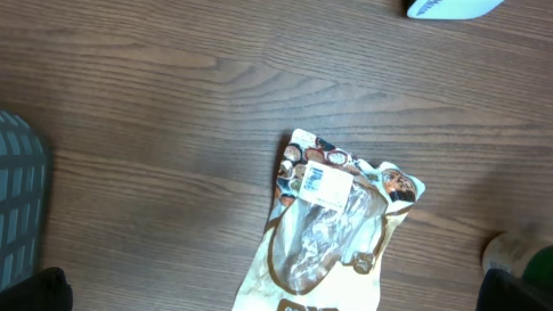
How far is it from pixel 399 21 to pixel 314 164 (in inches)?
7.37

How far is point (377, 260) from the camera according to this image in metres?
0.41

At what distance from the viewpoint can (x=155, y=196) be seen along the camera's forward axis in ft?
1.25

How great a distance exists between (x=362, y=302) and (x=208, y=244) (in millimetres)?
177

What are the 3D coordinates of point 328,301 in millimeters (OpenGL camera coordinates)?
(54, -151, -383)

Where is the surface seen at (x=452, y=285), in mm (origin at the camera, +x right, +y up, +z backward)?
(199, -148, -426)

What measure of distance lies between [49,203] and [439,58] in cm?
44.4

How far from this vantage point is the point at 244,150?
0.39 metres

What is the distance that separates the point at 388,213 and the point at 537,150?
0.641 ft

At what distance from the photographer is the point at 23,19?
35.9 cm

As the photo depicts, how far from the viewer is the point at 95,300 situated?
37.7 centimetres

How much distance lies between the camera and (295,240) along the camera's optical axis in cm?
37.8

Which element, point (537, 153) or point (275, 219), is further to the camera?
point (537, 153)

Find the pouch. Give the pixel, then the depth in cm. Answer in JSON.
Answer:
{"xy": [330, 234], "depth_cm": 38.0}

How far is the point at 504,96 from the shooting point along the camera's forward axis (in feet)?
1.40

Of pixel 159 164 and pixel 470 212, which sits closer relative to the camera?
pixel 159 164

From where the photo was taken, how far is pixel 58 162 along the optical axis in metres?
0.37
